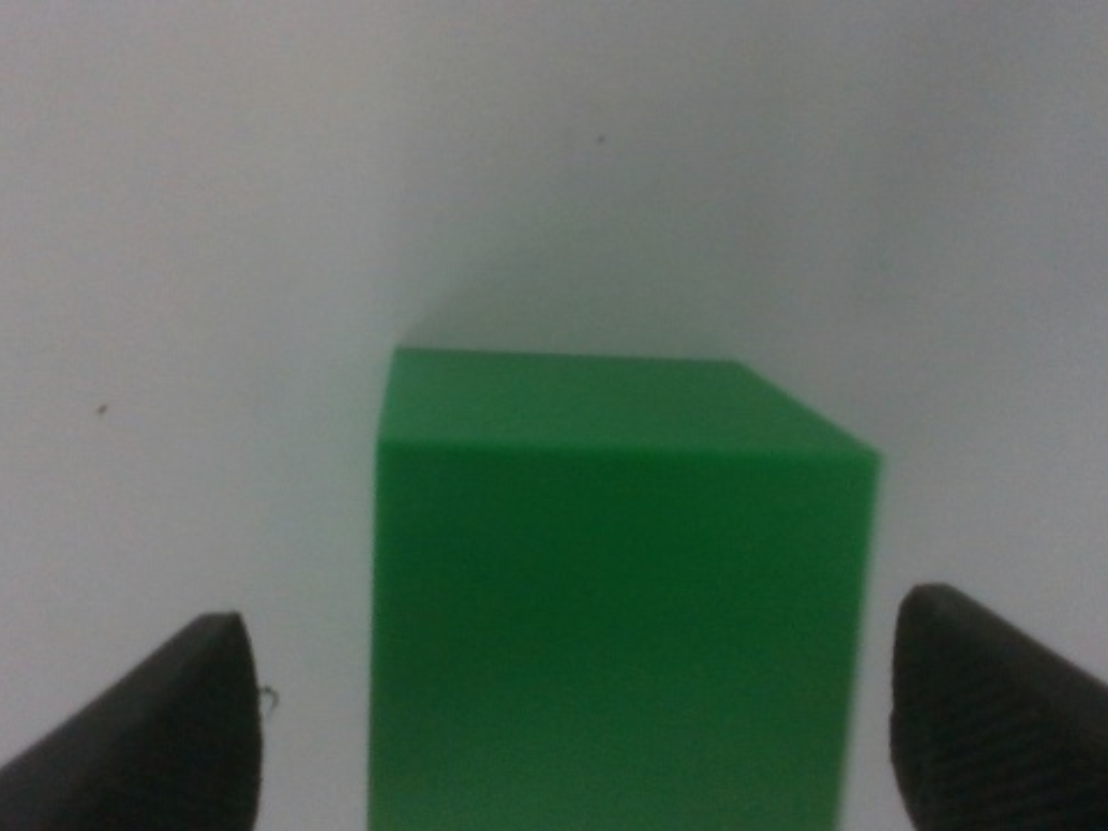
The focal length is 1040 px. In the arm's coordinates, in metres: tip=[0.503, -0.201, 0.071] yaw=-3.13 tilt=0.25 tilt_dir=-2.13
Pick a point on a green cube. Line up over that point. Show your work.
Green cube: pixel (619, 589)
Spot straight below the gripper: (593, 671)
Error right in the image ≈ 0.001 m
Error up in the image ≈ 0.014 m
Image right, in the arm's axes = (cos(yaw), sin(yaw)) = (cos(-3.13), sin(-3.13)) = (-1.000, -0.012)
Image up, in the arm's axes = (-sin(yaw), cos(yaw)) = (0.012, -1.000)
Move = error right * image right + error up * image up = 0.001 * (-1.000, -0.012) + 0.014 * (0.012, -1.000) = (-0.001, -0.014) m
Goal = tip + move = (0.503, -0.201) + (-0.001, -0.014) = (0.502, -0.215) m
Length of the move = sqrt((-0.001)^2 + (-0.014)^2) = 0.014 m
Lined up before the move (within 0.02 m)? 0.014 < 0.02, so yes
